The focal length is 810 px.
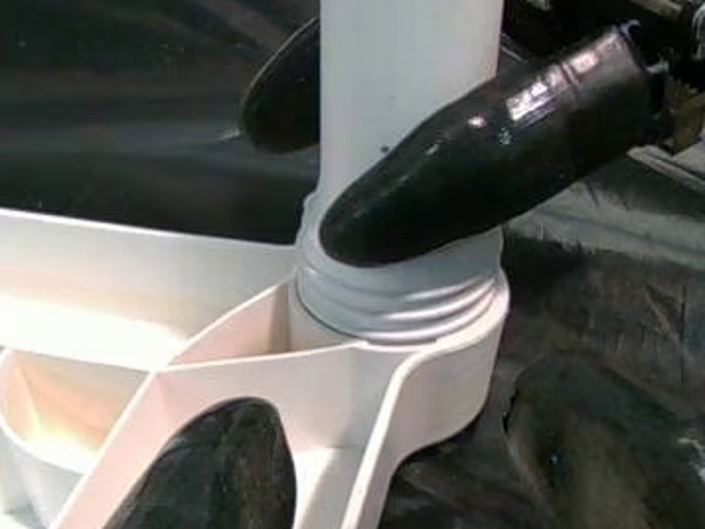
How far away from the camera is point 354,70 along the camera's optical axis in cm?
16.9

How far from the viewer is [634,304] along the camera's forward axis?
24.4 centimetres

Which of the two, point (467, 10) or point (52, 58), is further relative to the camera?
point (52, 58)

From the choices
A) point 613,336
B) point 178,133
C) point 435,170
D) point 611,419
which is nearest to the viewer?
point 611,419

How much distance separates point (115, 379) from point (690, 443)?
139mm

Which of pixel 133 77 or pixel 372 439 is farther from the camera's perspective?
pixel 133 77

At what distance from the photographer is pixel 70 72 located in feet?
1.158

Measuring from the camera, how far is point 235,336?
7.48 inches

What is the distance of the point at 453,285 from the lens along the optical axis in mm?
180

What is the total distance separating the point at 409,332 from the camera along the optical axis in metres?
0.181

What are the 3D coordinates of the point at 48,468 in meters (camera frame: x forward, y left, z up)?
(0.166, 0.064, -0.043)

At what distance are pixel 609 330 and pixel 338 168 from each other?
102mm

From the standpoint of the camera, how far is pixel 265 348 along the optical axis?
7.71 inches

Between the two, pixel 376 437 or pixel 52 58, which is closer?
pixel 376 437

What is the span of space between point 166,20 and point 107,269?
18.9 centimetres

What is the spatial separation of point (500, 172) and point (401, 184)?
1.9 cm

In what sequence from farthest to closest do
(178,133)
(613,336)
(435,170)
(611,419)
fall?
(178,133), (613,336), (435,170), (611,419)

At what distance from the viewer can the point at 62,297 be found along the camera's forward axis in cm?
24.2

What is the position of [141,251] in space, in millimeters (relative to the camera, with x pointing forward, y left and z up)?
(227, 60, 3)

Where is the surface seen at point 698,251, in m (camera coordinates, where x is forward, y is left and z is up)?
(0.266, -0.113, 0.004)

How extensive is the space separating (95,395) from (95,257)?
60 mm

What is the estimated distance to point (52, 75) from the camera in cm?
35.1

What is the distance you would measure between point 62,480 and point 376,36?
11.2cm
